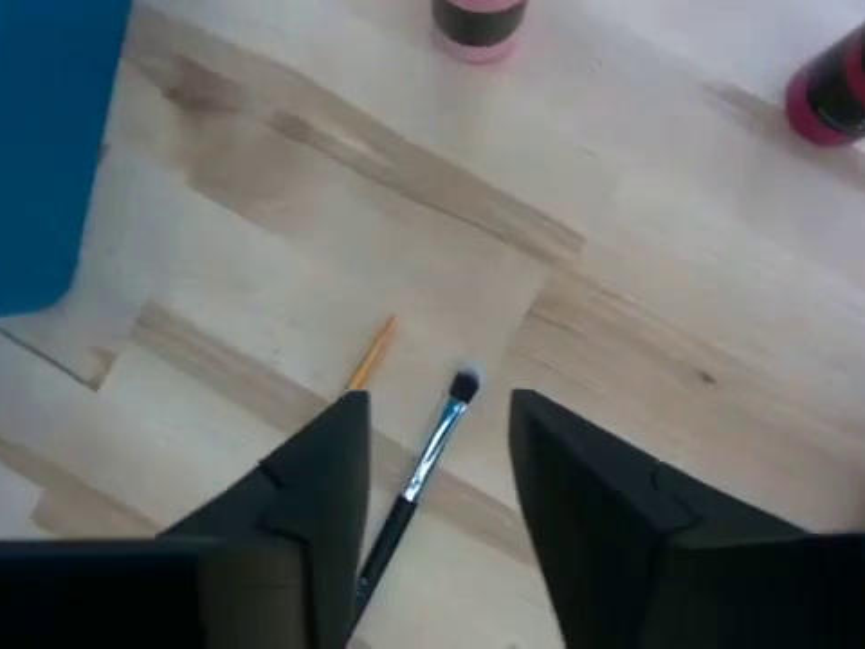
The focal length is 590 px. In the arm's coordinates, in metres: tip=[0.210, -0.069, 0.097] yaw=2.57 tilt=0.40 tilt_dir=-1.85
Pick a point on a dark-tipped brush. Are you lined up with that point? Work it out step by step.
Dark-tipped brush: pixel (444, 419)
Spot straight below the gripper: (461, 377)
Offset right in the image: about -0.006 m
Offset up in the image: about -0.015 m
Image right, in the arm's axes = (cos(yaw), sin(yaw)) = (cos(2.57), sin(2.57)) = (-0.841, 0.541)
Image up, in the arm's axes = (-sin(yaw), cos(yaw)) = (-0.541, -0.841)
Move = offset right * image right + offset up * image up = -0.006 * (-0.841, 0.541) + (-0.015) * (-0.541, -0.841) = (0.013, 0.009) m
New position = tip + move = (0.210, -0.069) + (0.013, 0.009) = (0.223, -0.060) m
Length of the move = sqrt(0.013^2 + 0.009^2) = 0.016 m
Lined up (within 0.02 m)? 0.016 < 0.02, so yes
